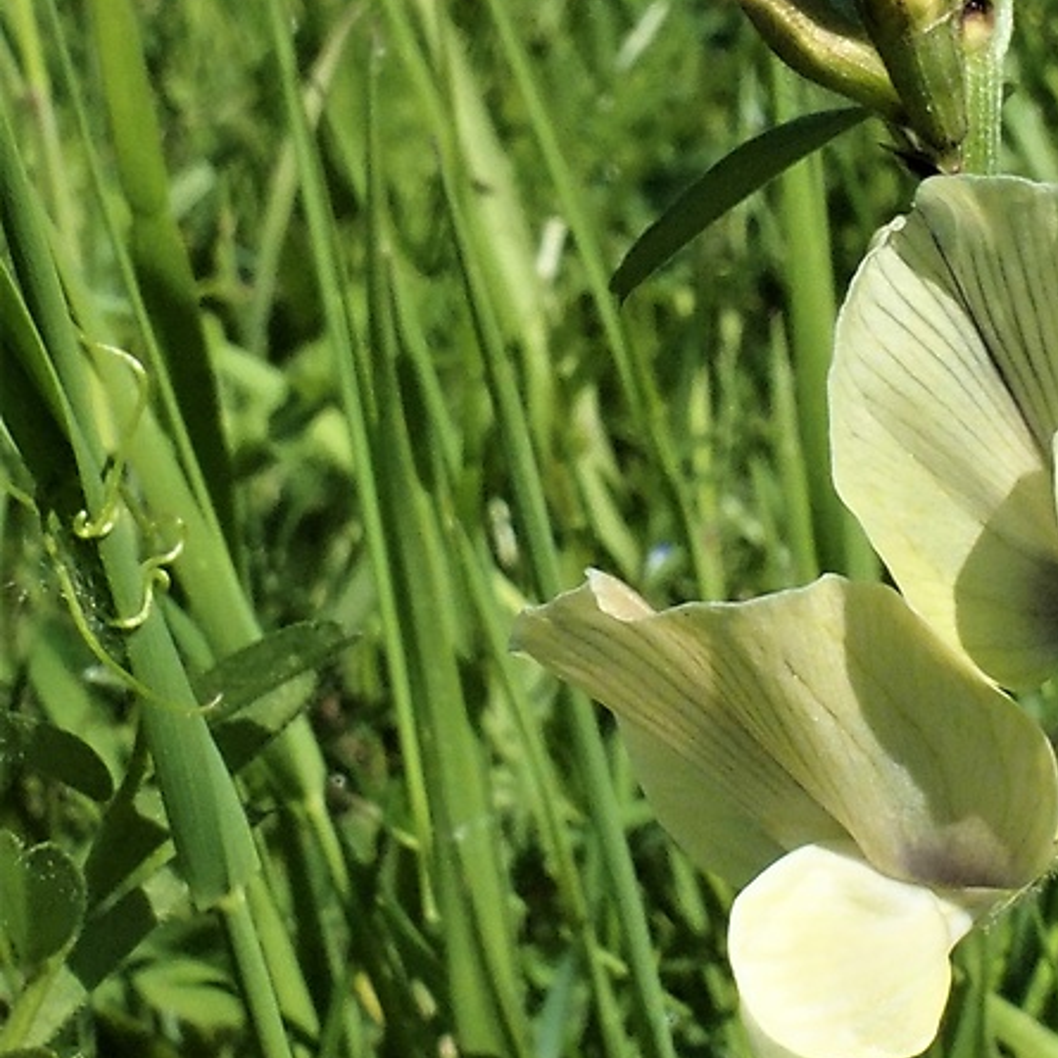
Depth to the flower standard petal at column 997, row 410, please. Roughly is fine.
Answer: I'd estimate 15 cm.
Find the depth of the pea-like flower at column 819, row 795. Roughly is fine.
Answer: Maybe 16 cm.
Which one's nearer, the spot at pixel column 878, row 462 or the spot at pixel column 257, row 688?
Answer: That's the spot at pixel column 878, row 462.
